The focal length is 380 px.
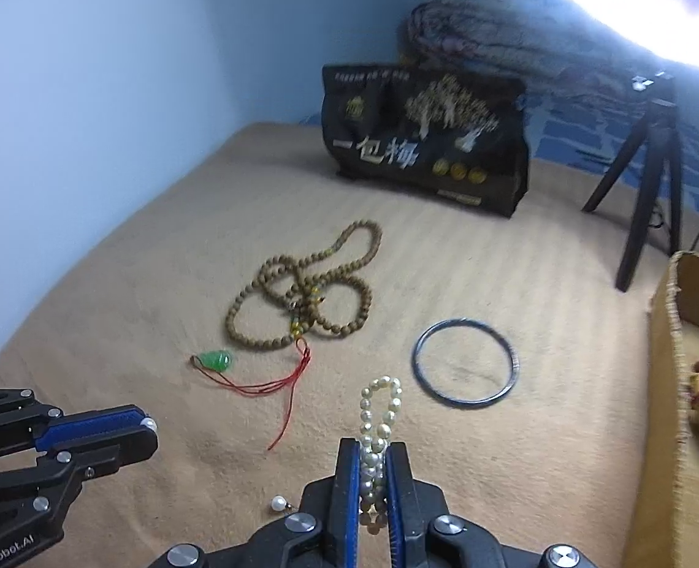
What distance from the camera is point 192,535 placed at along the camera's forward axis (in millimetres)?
167

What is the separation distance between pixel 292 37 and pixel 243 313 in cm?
63.6

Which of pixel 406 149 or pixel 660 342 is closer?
pixel 660 342

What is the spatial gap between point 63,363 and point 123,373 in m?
0.10

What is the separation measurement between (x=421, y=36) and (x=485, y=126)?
0.83 meters

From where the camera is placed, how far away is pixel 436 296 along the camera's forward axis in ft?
0.93

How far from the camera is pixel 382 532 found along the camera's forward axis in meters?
0.16

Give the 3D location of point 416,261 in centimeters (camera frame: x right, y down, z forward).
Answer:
(5.6, -2.0, 31.8)

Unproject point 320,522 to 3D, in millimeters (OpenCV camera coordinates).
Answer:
(-7, 54, 73)

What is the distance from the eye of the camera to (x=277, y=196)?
43.9 cm

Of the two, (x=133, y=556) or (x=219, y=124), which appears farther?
(x=219, y=124)

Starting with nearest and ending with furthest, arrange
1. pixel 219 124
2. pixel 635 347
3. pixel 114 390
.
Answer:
pixel 635 347, pixel 114 390, pixel 219 124

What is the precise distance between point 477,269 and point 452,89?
179 millimetres

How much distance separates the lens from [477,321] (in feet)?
0.84

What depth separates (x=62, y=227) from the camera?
0.40 metres

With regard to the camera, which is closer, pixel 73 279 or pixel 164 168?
pixel 73 279

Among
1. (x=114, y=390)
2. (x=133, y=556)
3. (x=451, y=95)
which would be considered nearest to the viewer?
(x=133, y=556)

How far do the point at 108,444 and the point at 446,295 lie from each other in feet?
0.80

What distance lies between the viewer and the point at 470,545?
2.48 inches

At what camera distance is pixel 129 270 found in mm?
374

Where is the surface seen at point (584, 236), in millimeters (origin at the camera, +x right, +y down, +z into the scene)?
(236, -59, 330)

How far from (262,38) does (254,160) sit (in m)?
0.28

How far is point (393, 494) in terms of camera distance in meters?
0.09
